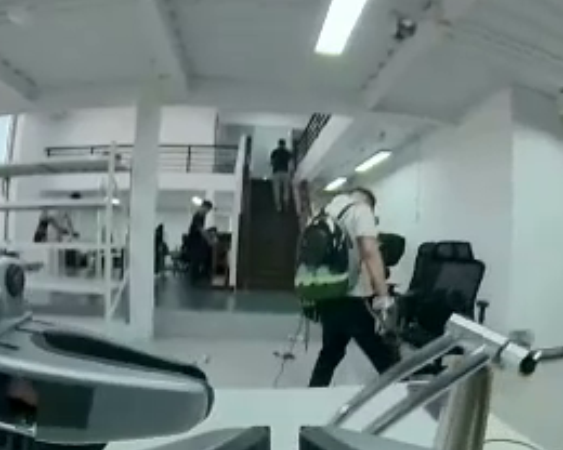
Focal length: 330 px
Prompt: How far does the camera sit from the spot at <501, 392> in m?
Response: Around 2.07 m.

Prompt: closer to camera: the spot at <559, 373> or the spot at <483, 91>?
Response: The spot at <559, 373>.

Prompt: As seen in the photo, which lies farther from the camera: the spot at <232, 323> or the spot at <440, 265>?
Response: The spot at <232, 323>.

